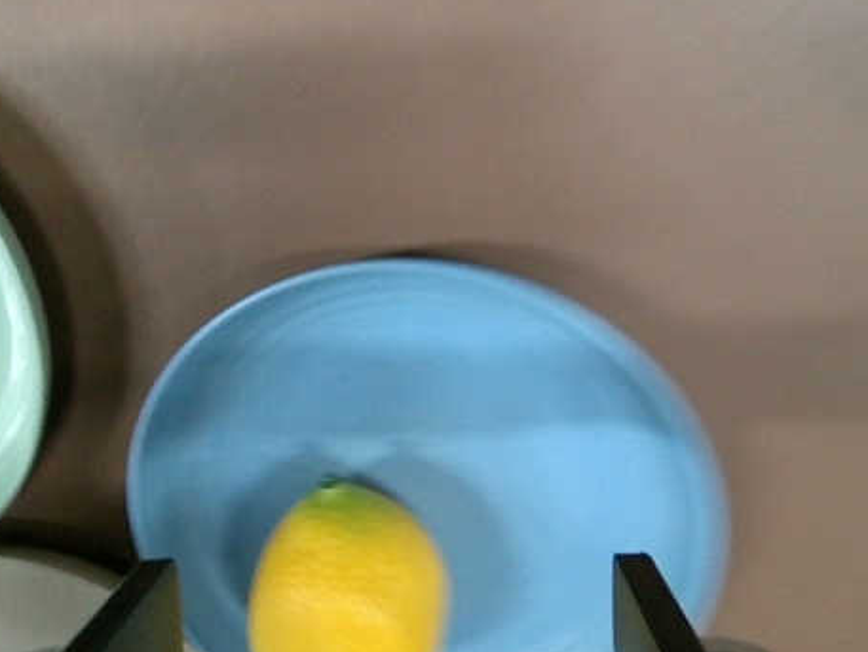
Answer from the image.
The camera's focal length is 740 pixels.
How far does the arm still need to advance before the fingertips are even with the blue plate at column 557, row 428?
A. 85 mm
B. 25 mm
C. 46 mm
A.

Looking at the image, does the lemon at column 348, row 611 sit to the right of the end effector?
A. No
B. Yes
A.

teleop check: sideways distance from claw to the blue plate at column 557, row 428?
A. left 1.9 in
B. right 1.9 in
B.

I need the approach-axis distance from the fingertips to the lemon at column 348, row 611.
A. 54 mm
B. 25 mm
A.

